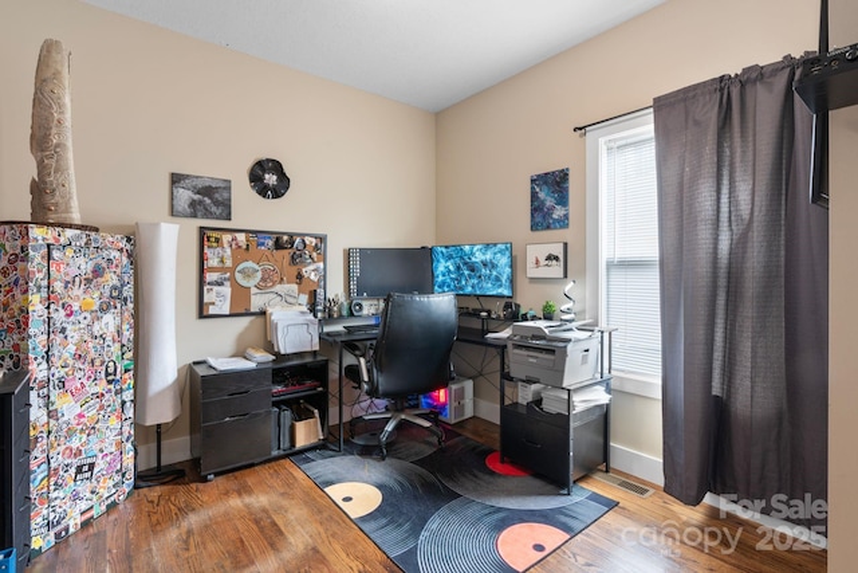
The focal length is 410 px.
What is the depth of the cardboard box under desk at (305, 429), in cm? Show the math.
Endpoints: (291, 440), (322, 431)
Physical span: about 21.3 cm
Span in pixels = sqrt((322 - 291)^2 + (440 - 431)^2) = 32 px
Depth = focal length * physical span / span in pixels = 410 * 21.3 / 32 = 272.9 cm
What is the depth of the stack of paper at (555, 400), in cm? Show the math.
Endpoints: (541, 400), (567, 400)
Physical span: about 14.6 cm
Span in pixels = 567 - 541 = 26 px
Depth = focal length * physical span / span in pixels = 410 * 14.6 / 26 = 230.2 cm
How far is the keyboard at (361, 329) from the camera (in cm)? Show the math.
Endpoints: (344, 329), (378, 327)
Physical span: about 26.4 cm
Span in pixels = sqrt((378 - 344)^2 + (329 - 327)^2) = 34 px
Depth = focal length * physical span / span in pixels = 410 * 26.4 / 34 = 318.4 cm
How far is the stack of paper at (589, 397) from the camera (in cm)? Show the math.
Endpoints: (573, 405), (610, 395)
Physical span: about 22.5 cm
Span in pixels = sqrt((610 - 573)^2 + (405 - 395)^2) = 38 px
Depth = focal length * physical span / span in pixels = 410 * 22.5 / 38 = 242.8 cm
